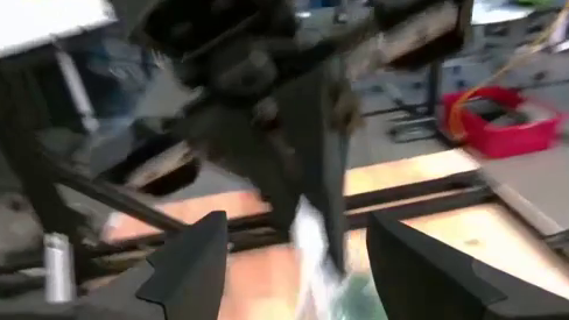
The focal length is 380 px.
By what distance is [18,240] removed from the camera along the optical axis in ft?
6.714

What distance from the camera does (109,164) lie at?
157 mm

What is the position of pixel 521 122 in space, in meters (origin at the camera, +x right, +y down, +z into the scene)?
(1.369, -0.216, 2.246)

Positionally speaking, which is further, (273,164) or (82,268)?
(82,268)

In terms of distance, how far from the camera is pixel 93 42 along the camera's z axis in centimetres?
288.2

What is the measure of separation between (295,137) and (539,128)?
2.504m

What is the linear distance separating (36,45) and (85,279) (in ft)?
8.339

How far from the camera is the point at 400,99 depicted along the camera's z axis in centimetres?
304.4

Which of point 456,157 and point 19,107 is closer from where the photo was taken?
point 19,107

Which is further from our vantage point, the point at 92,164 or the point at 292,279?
the point at 292,279

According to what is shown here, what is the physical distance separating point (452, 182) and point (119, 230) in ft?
2.137

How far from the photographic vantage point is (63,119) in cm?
278.8

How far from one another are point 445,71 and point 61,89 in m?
3.217

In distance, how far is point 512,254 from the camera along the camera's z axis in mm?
580

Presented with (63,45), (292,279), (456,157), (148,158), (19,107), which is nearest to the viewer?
(148,158)

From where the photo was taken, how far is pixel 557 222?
1.783 m

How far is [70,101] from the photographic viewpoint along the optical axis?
2832 mm

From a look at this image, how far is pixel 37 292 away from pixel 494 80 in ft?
10.932

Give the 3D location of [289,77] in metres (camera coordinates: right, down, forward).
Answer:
(0.002, -0.033, 0.153)

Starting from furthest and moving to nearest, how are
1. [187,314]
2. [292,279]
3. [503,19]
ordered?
[503,19]
[292,279]
[187,314]

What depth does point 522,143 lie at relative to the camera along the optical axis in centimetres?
223.1

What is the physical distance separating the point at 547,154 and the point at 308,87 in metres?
2.624

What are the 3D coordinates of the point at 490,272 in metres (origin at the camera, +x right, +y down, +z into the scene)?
(0.038, 0.021, 0.071)
